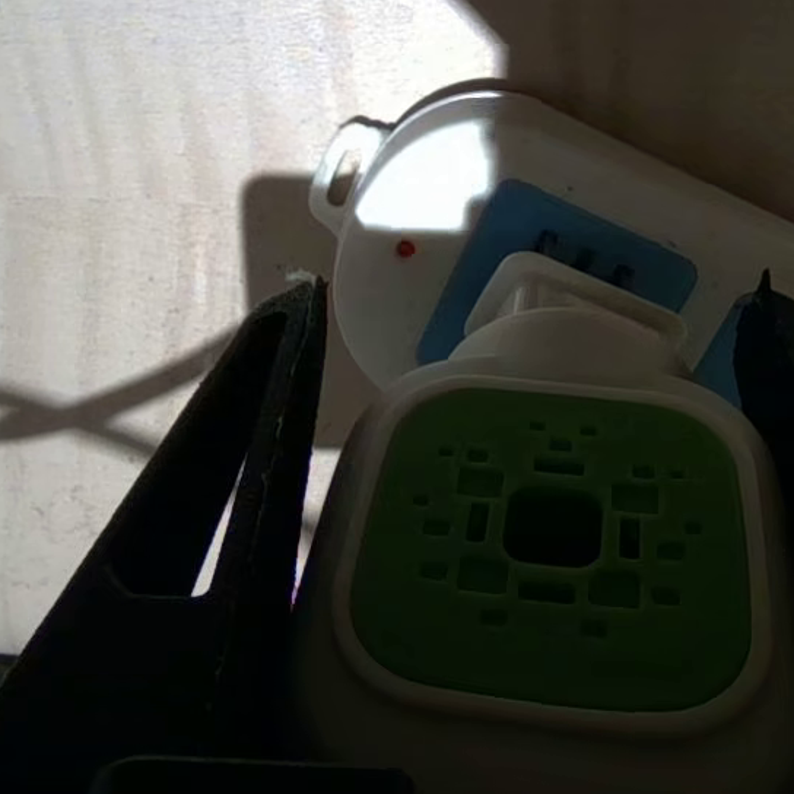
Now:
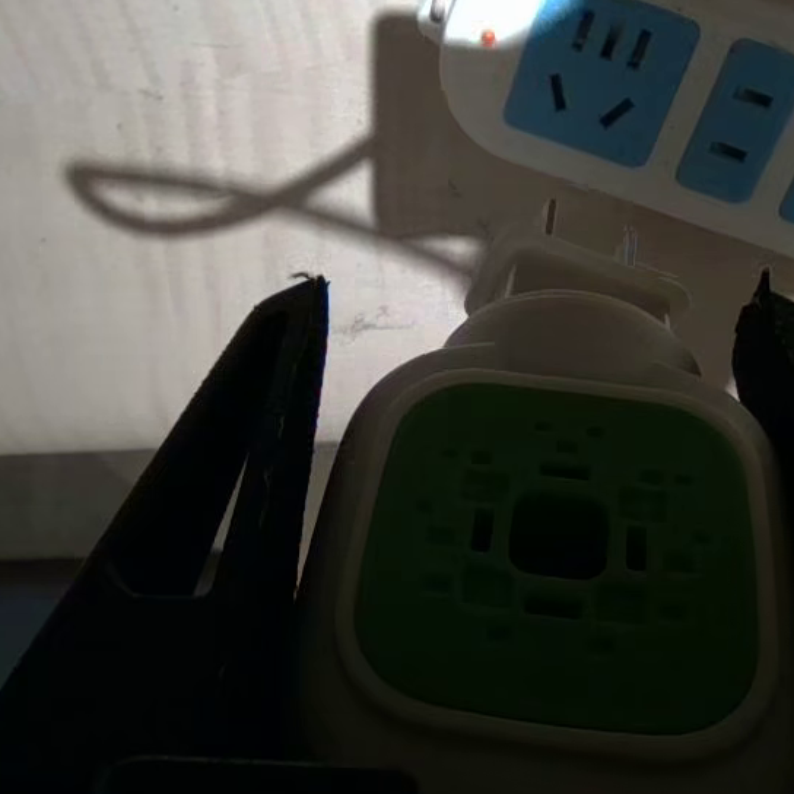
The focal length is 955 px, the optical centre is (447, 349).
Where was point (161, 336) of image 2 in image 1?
out of view
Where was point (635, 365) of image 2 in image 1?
on the gripper
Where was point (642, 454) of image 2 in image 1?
on the gripper
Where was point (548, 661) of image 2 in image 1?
on the gripper
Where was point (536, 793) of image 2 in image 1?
on the gripper
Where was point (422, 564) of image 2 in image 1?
on the gripper
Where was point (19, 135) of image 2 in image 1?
out of view
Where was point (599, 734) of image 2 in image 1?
on the gripper
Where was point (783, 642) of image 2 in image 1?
on the gripper
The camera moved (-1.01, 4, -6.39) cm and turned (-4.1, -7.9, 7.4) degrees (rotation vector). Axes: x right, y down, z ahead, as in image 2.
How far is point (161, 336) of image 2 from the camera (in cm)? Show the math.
In image 1: out of view, so can't triangulate
Depth by eye ≈ 29.6 cm
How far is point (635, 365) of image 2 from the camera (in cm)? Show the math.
In image 1: it moves with the camera, so can't triangulate
Depth by eye ≈ 10.3 cm
